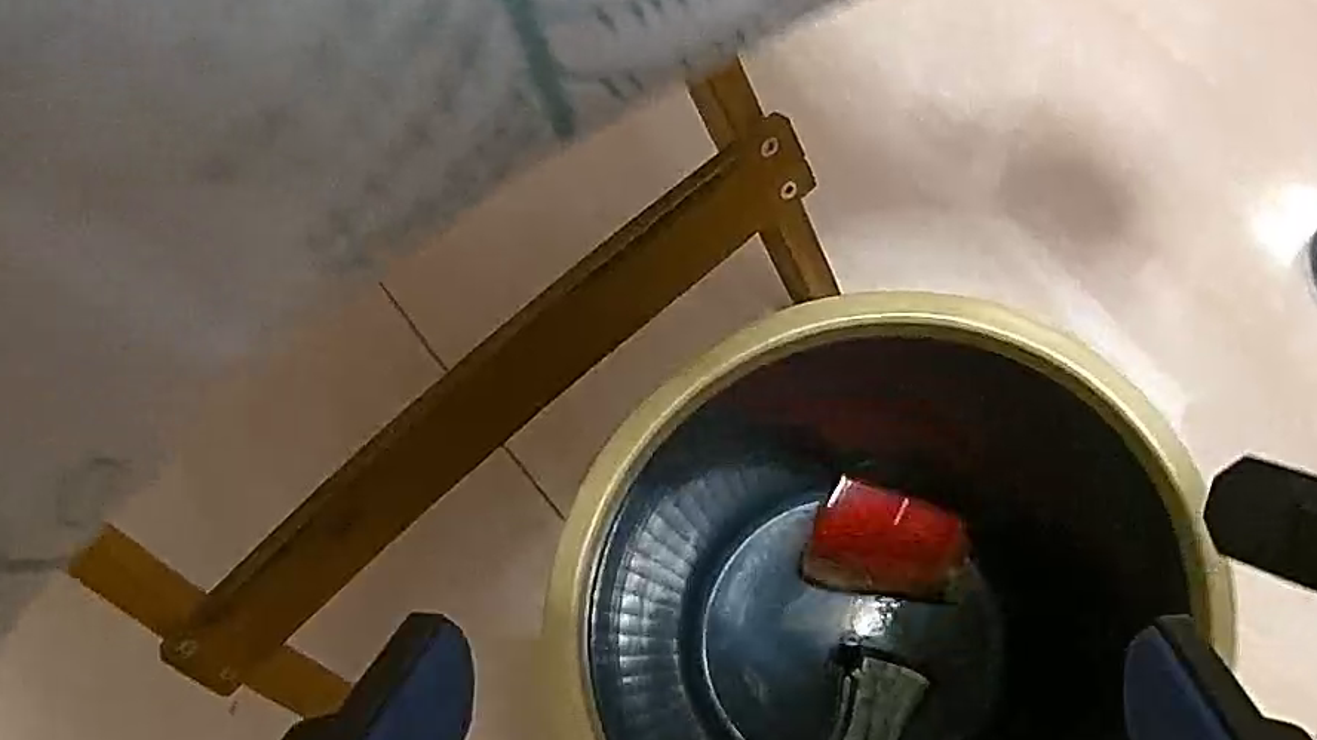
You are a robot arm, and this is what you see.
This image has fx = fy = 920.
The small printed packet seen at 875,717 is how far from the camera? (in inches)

17.9 inches.

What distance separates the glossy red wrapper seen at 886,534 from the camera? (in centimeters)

I'd estimate 47.7 centimeters.

